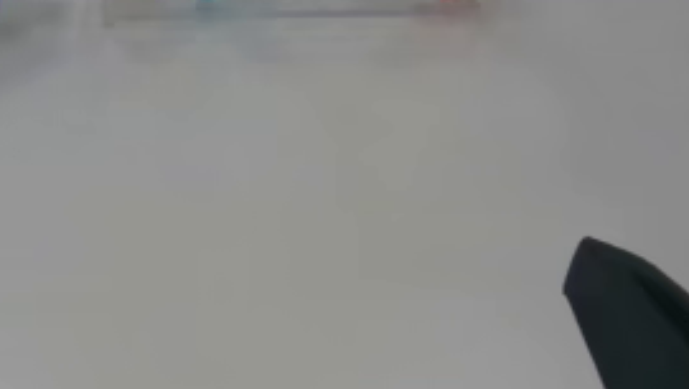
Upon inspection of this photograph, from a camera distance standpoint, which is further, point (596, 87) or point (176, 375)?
point (596, 87)

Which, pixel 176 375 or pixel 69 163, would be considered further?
pixel 69 163

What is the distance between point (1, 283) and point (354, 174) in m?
0.170

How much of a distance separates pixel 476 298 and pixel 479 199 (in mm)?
66

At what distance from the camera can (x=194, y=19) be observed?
0.506 metres

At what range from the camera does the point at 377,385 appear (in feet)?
0.961

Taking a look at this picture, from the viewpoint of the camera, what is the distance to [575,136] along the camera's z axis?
1.450 ft

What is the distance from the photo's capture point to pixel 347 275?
1.108ft

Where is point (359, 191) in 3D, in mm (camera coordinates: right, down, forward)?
(5, 0, 384)

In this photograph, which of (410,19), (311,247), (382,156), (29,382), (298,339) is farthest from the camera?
(410,19)

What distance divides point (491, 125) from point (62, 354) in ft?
0.824

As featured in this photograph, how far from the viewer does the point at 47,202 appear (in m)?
0.351

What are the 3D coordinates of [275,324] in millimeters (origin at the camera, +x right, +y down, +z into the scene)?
(-26, 49, 311)

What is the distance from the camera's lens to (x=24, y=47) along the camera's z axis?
1.514 ft

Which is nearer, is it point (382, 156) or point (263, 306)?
point (263, 306)

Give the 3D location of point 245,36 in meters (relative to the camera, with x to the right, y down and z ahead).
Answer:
(-0.060, -0.092, 0.494)

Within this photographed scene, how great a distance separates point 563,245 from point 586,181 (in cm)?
5.3

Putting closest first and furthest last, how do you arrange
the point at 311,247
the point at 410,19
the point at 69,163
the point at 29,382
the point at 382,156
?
the point at 29,382, the point at 311,247, the point at 69,163, the point at 382,156, the point at 410,19

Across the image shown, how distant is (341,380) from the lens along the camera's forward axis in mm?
293

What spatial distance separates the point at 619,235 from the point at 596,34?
193mm

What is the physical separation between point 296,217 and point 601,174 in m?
0.149

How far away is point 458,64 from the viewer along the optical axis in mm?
491

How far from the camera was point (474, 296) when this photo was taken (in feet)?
1.106
